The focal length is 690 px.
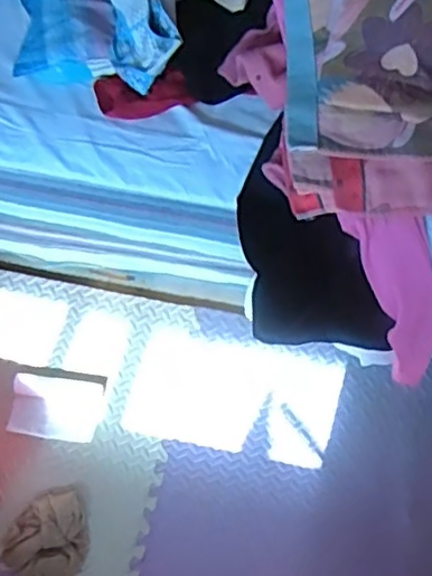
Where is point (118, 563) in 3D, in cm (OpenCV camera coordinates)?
(-18.1, 51.0, 124.4)

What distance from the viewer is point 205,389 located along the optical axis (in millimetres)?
1346

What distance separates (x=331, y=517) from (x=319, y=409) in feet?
0.66

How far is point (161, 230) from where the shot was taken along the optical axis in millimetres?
1077

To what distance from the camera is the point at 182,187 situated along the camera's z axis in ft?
3.23

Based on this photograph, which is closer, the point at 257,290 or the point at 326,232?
the point at 326,232

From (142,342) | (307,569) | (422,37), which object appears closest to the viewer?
(422,37)

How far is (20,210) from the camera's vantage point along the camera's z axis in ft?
3.67

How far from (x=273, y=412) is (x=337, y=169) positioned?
591mm

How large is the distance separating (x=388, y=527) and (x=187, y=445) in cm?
40.5

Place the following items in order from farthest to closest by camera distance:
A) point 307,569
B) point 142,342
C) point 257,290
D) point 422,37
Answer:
point 142,342 → point 307,569 → point 257,290 → point 422,37

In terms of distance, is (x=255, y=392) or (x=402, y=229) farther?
(x=255, y=392)

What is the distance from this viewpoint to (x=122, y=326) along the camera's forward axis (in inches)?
54.65

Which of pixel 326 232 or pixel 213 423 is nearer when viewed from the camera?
pixel 326 232

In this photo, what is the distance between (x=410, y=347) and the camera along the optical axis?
1004 mm

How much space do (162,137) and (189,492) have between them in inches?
26.37

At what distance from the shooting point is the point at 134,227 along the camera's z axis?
3.560 ft

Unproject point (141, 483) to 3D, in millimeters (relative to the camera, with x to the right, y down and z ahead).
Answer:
(-142, 374, 1291)

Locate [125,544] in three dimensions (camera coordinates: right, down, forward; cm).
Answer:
(-16.8, 47.9, 125.5)

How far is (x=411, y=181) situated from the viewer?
87.6cm

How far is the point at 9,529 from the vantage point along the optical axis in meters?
1.26

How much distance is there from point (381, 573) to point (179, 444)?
440mm

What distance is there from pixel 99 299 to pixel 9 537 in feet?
1.60
